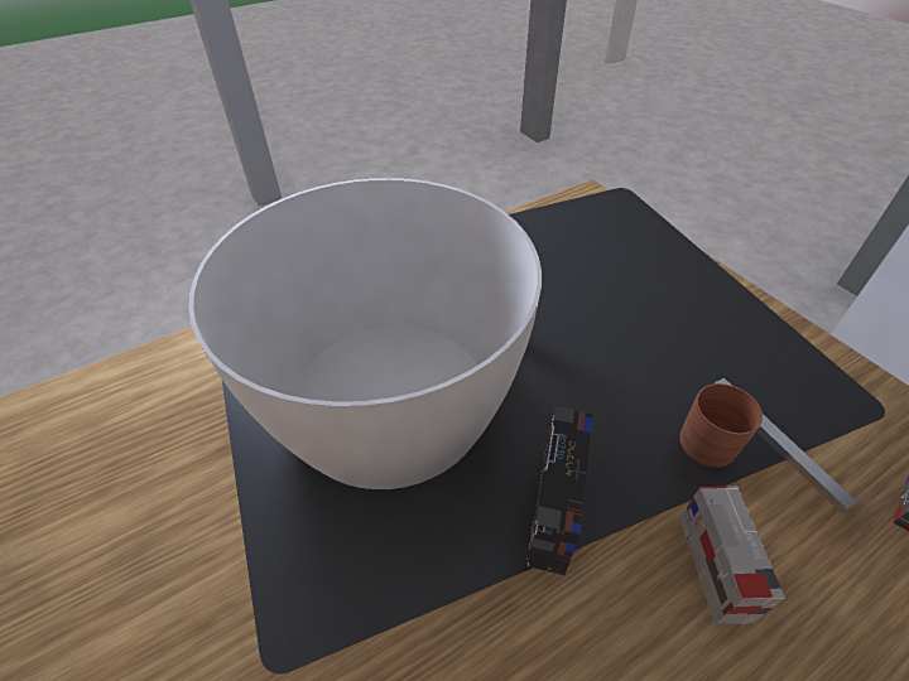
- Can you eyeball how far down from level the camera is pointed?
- about 47 degrees
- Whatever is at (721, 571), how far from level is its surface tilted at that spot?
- about 90 degrees
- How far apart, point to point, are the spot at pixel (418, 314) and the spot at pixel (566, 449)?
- about 20.5 centimeters
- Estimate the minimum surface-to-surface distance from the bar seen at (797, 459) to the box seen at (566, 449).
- about 14.3 centimeters
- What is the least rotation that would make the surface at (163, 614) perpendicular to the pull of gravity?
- about 0 degrees
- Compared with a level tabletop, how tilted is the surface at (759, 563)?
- about 0 degrees
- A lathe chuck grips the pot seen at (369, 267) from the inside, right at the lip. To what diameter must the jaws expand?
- about 21.6 centimeters
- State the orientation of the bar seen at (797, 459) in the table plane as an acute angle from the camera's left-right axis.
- about 64 degrees
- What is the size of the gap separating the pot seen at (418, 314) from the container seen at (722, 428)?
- about 13.3 centimeters
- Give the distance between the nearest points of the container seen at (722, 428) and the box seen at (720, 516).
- about 4.0 centimeters
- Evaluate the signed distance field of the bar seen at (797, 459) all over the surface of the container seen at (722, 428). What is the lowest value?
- about 2.1 centimeters
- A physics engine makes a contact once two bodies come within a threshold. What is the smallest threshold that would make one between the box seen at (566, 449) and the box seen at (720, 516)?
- about 7.3 centimeters
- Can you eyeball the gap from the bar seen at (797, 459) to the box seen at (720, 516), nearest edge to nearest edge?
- about 8.3 centimeters
